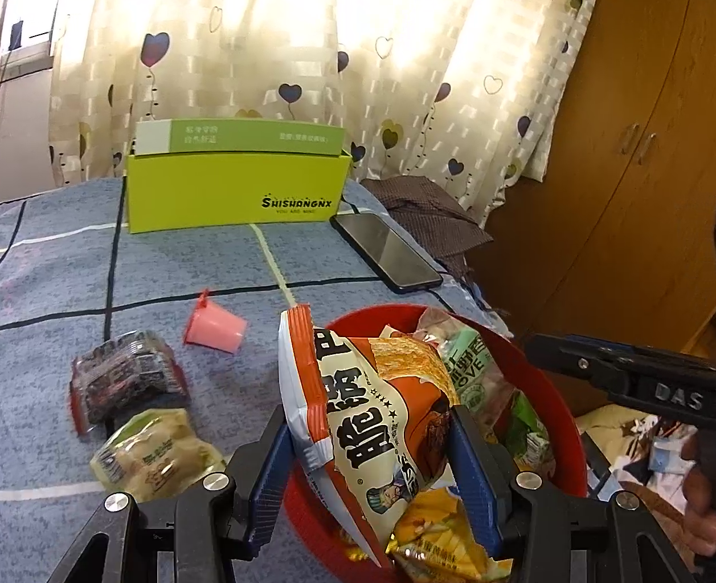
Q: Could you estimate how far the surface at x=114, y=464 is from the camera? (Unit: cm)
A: ~14.6 cm
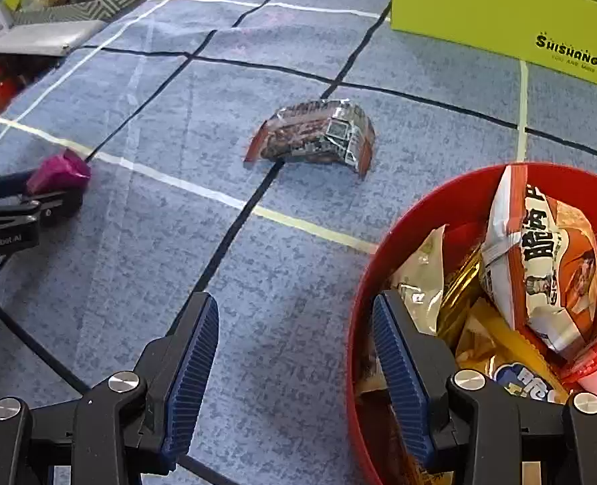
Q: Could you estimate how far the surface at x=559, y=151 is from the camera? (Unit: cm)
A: ~27.8 cm
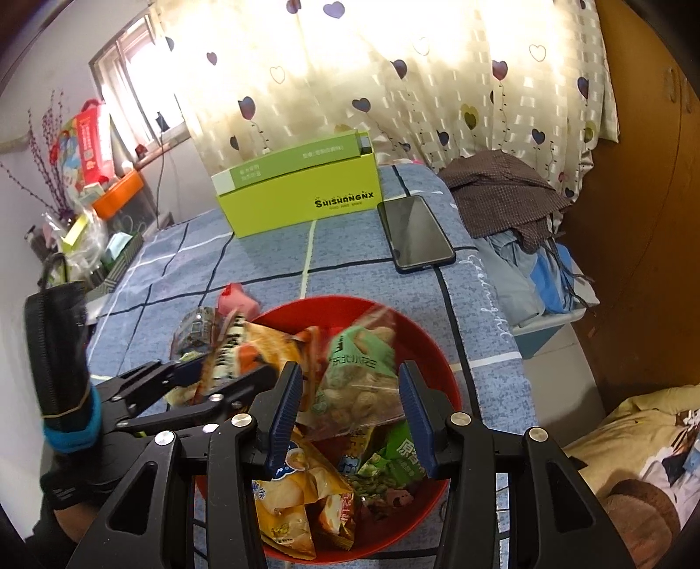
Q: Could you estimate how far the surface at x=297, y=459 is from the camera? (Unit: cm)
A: ~15.2 cm
